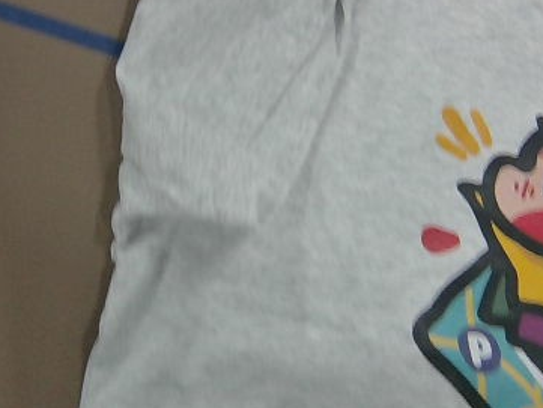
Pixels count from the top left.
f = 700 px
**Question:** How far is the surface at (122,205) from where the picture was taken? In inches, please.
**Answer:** 13.8

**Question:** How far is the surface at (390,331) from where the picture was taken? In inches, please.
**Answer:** 14.7

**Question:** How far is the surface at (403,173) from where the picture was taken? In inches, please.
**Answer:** 15.7

